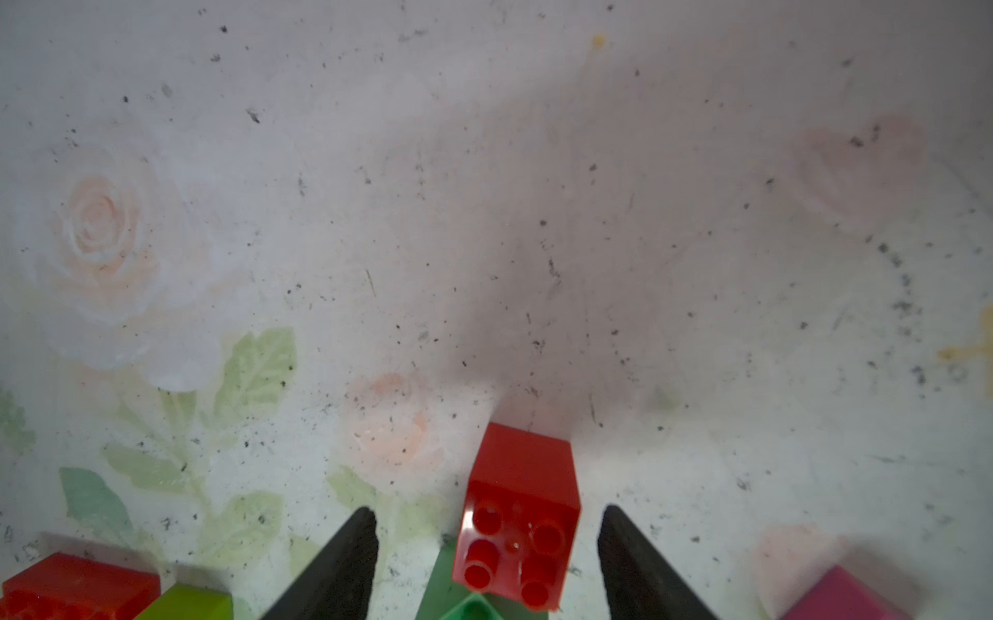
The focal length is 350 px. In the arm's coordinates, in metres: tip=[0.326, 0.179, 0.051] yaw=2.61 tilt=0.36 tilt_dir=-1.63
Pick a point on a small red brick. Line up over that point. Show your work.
Small red brick: pixel (518, 484)
Spot straight below the gripper: (490, 519)
Gap right in the image ≈ 0.007 m
Gap up in the image ≈ 0.006 m
Image right, in the arm's axes = (cos(yaw), sin(yaw)) = (cos(2.61), sin(2.61)) = (-0.862, 0.507)
Image up, in the arm's axes = (-sin(yaw), cos(yaw)) = (-0.507, -0.862)
Move = gap right × image right + gap up × image up = 0.007 × (-0.862, 0.507) + 0.006 × (-0.507, -0.862) = (-0.009, -0.002) m
Goal = tip + move = (0.326, 0.179) + (-0.009, -0.002) = (0.317, 0.177) m
Distance to move = √((-0.009)² + (-0.002)²) = 0.009 m
Lined up before the move (within 0.02 m)? 0.009 < 0.02, so yes
